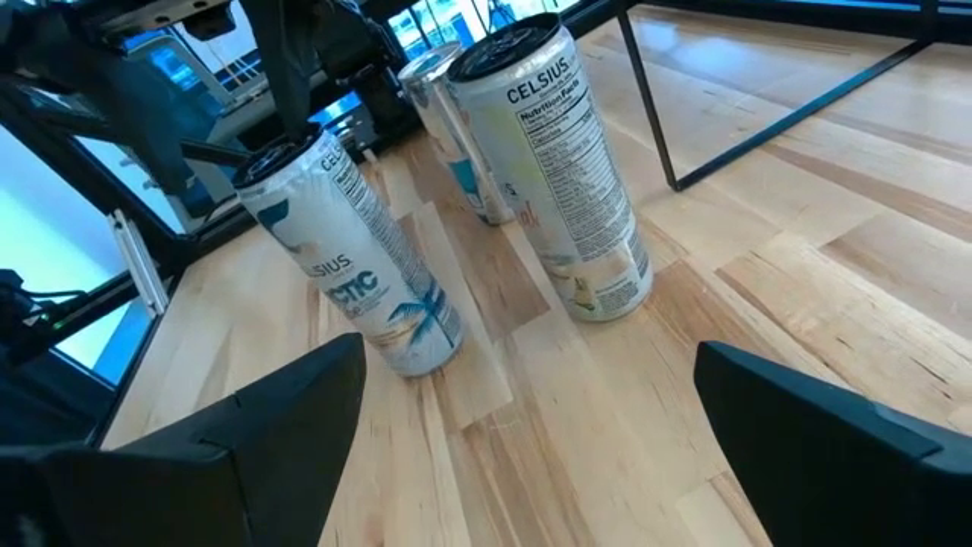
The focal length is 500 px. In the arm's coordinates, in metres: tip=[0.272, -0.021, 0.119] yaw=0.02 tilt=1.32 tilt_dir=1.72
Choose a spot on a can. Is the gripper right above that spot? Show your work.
Can: at (306, 192)
Going straight down, the gripper lands: below the picture
Gap right in the picture ≈ -0.100 m
Gap up in the picture ≈ 0.129 m
Picture right, in the arm's axes = (cos(yaw), sin(yaw)) = (cos(0.02), sin(0.02)) = (1.000, 0.020)
Picture up, in the arm's axes = (-sin(yaw), cos(yaw)) = (-0.020, 1.000)
Move = gap right * picture right + gap up * picture up = -0.100 * (1.000, 0.020) + 0.129 * (-0.020, 1.000) = (-0.103, 0.127) m
Target = tip + move = (0.272, -0.021) + (-0.103, 0.127) = (0.169, 0.106) m
Distance to move = sqrt((-0.103)^2 + 0.127^2) = 0.164 m
Lined up (within 0.02 m)? 0.164 >= 0.02, so no
